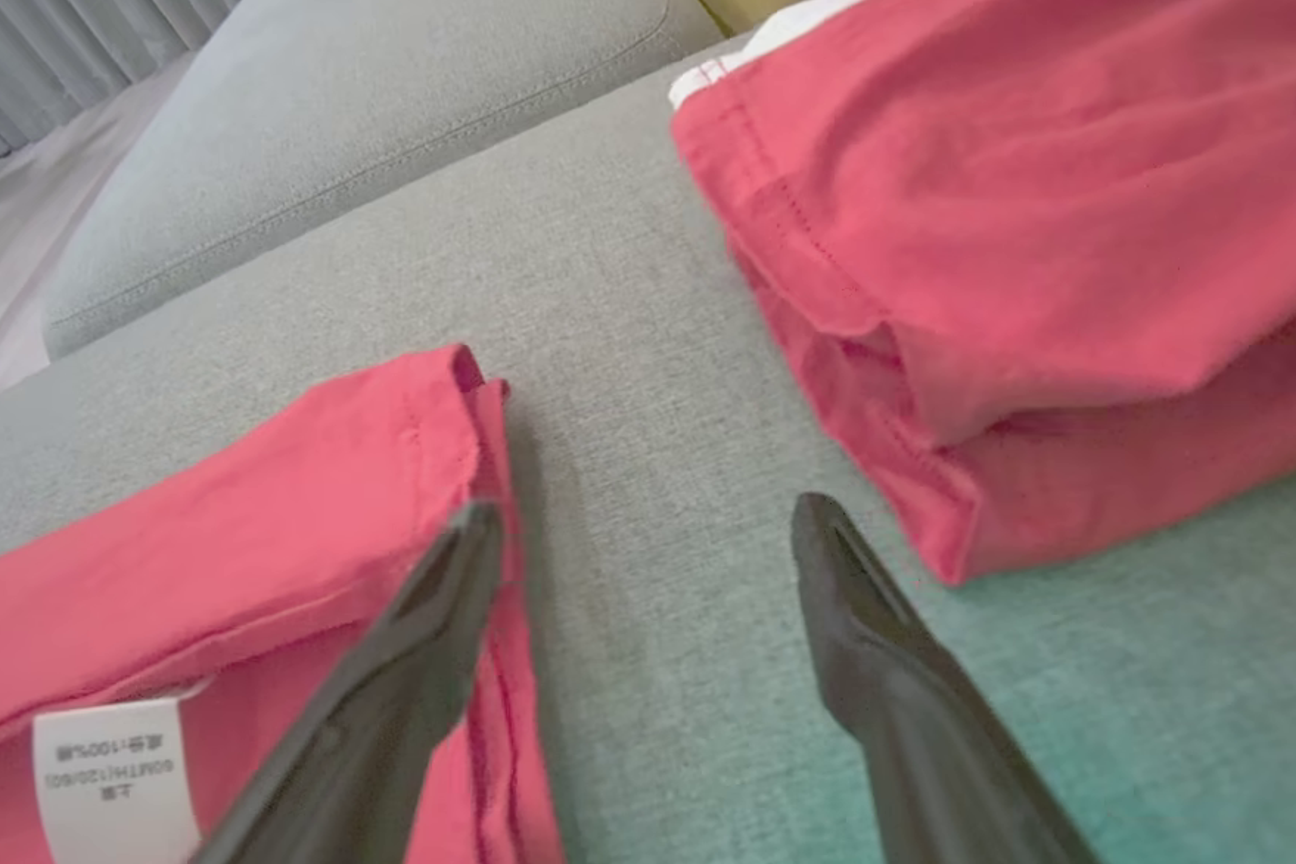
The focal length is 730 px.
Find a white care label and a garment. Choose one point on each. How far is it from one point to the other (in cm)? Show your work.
White care label: at (108, 748), depth ≈ 12.5 cm
Garment: at (1143, 202), depth ≈ 11.2 cm
Gap across the image ≈ 19.5 cm
Depth gap = 12.5 − 11.2 = 1.3 cm
Straight-line distance = √(gap across the image² + depth gap²) = √(19.5² + 1.3²) = 19.5 cm
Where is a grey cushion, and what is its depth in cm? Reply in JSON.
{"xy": [468, 0], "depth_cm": 54.0}
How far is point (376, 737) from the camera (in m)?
0.07
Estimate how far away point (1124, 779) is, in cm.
10.2
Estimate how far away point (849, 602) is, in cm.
8.3
